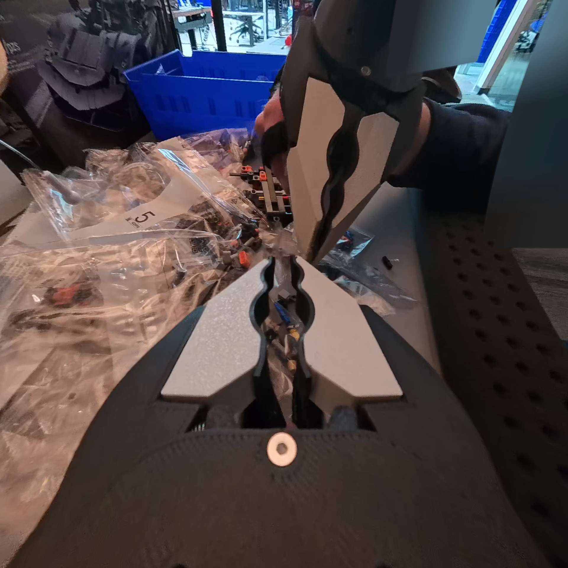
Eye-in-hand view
Measured from the camera, is the surface at (x=543, y=379) farther than the surface at (x=86, y=43)?
=> no
Depth of the surface at (x=2, y=102) from the viewer in cm? Reply in plain English.
=> The estimated depth of the surface at (x=2, y=102) from the camera is 28.8 cm.
Can you tell how far the surface at (x=217, y=281) is from the camera in cm? Reply in plain English.
=> The camera sees the surface at (x=217, y=281) at a depth of 23.8 cm.
Camera-to-surface at (x=363, y=9) range in cm? Reply in plain English.
=> The surface at (x=363, y=9) is at a depth of 13.6 cm.
Please report the distance between the lens and the surface at (x=51, y=361). Report lengths in cm. Reply in plain English.
=> The z-distance from the camera to the surface at (x=51, y=361) is 19.3 cm.
What's the distance from my viewpoint to the surface at (x=106, y=243) in cm? Reply in plain English.
=> The z-distance from the camera to the surface at (x=106, y=243) is 21.4 cm.
I want to know how far the surface at (x=51, y=361) is from the surface at (x=106, y=243). Report lengths in cm. Reply in plain English.
=> Going straight from the surface at (x=51, y=361) to the surface at (x=106, y=243) covers 10.6 cm.
